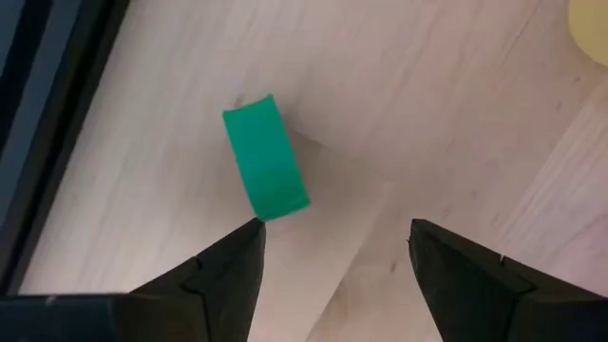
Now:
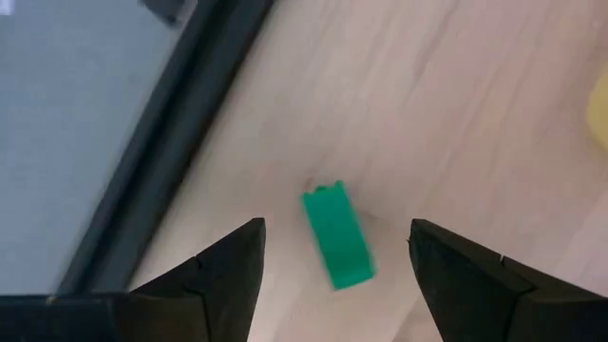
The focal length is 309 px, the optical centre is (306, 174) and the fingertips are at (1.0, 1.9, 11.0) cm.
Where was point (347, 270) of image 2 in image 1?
[274, 200]
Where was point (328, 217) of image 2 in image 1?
[255, 140]
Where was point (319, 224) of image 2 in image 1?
[243, 148]
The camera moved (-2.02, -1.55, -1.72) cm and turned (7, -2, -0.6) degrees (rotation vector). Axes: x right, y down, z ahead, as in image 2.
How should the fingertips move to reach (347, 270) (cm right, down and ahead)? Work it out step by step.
In image 1: (274, 200)
Lens distortion: small
With the camera's turn undone = (274, 200) rotated by (-7, 2, 0.6) degrees = (284, 238)
Disparity in x = 284 - 347 = -63 px
Pixels from centre = 284 - 306 = -22 px
Depth = (focal length · move right - pixels from centre · move ahead) / disparity = (309 · (-2.02) - (-22) · (-1.72)) / (-63) = (-624.18 - 37.84) / (-63) = -662.02 / (-63) = 10.5 cm
Right of the camera = (x - centre x) · depth / focal length = (347 - 306) · 10.5 / 309 = 1.4 cm
Down from the camera = (y - centre y) · depth / focal length = (270 - 174) · 10.5 / 309 = 3.3 cm
Offset = (right, down, depth) - fingertips = (1.4, 3.3, 10.5) - (1.0, 1.9, 11.0) = (0.4, 1.4, -0.5) cm
Would closing now pinch that exact spot? maybe
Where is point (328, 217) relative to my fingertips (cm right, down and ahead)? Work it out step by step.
In image 1: (255, 140)
Lens distortion: small
With the camera's turn undone = (255, 140) rotated by (-7, 2, 0.6) degrees = (266, 177)
Disparity in x = 266 - 328 = -62 px
Pixels from centre = 266 - 306 = -40 px
Depth = (focal length · move right - pixels from centre · move ahead) / disparity = (309 · (-2.02) - (-40) · (-1.72)) / (-62) = (-624.18 - 68.8) / (-62) = -692.98 / (-62) = 11.2 cm
Right of the camera = (x - centre x) · depth / focal length = (328 - 306) · 11.2 / 309 = 0.8 cm
Down from the camera = (y - centre y) · depth / focal length = (217 - 174) · 11.2 / 309 = 1.6 cm
Offset = (right, down, depth) - fingertips = (0.8, 1.6, 11.2) - (1.0, 1.9, 11.0) = (-0.2, -0.3, 0.2) cm
Would closing now pinch that exact spot? yes
